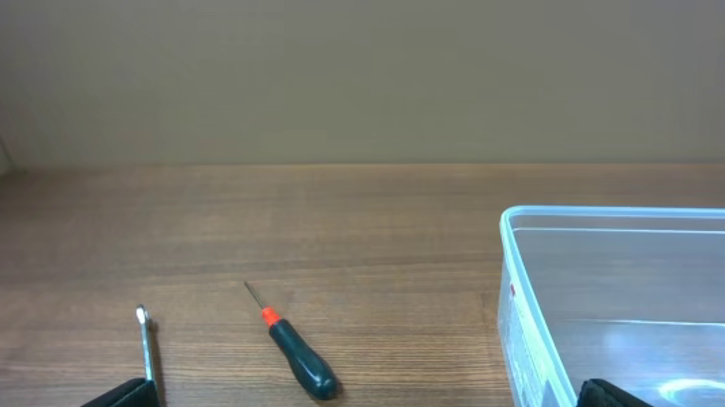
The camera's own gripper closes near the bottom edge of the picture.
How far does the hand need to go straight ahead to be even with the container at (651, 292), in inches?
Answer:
That'd be 8 in.
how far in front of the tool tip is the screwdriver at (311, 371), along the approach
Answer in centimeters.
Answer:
Approximately 16 cm.
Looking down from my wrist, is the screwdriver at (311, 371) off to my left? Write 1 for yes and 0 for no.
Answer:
1
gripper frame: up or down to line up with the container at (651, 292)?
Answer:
Move the gripper down.
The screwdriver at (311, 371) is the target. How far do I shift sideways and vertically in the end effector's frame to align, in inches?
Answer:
Shift 2 in left and 5 in down.
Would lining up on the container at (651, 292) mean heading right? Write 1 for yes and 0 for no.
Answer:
1
